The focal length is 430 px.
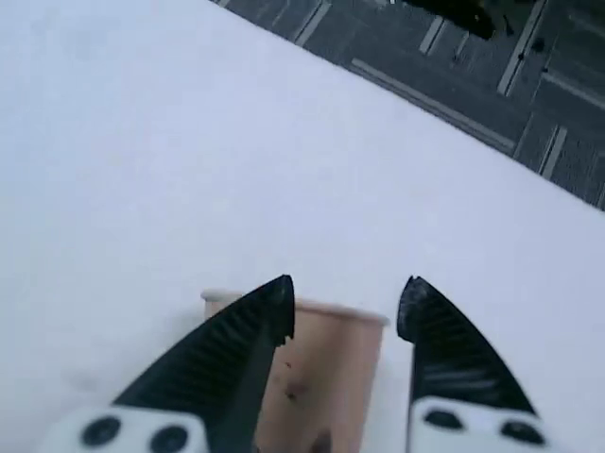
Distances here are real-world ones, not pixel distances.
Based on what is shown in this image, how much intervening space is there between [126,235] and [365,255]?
0.120 m

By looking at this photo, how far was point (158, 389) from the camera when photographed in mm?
86

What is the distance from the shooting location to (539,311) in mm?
230

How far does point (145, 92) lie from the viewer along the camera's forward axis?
22.9 centimetres

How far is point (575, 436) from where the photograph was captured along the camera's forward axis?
21.7 cm

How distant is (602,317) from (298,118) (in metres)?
0.199

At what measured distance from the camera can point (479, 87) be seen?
1180mm

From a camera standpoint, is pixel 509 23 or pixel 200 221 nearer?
pixel 200 221

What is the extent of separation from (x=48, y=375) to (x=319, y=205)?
148mm

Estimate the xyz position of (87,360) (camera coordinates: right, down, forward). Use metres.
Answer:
(-0.093, 0.062, 0.192)

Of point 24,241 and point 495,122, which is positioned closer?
point 24,241

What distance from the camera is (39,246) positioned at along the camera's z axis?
20.1 centimetres

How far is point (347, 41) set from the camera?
118.2cm

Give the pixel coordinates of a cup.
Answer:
[331,369]

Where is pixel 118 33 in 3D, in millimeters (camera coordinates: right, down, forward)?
(-98, -102, 235)

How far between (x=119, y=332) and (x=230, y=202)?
0.080m

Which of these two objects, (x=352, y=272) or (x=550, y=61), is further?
(x=550, y=61)

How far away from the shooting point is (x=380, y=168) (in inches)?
9.37
